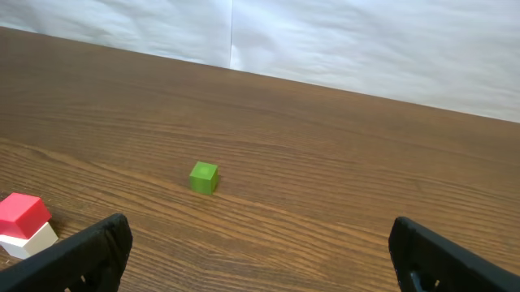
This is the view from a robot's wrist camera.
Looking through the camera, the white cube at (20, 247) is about 22.4 cm away.
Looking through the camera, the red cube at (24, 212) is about 21.7 cm away.
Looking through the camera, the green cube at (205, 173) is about 32.0 cm away.
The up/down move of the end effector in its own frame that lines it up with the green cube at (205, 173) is 10.4 cm down.
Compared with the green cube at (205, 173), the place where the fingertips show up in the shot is lower.
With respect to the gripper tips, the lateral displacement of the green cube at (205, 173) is 6.8 cm left.
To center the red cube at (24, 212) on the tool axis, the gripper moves 19.4 cm left and 7.5 cm down.
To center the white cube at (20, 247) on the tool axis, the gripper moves 20.3 cm left and 10.6 cm down.
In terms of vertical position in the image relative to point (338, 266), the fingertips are further up.
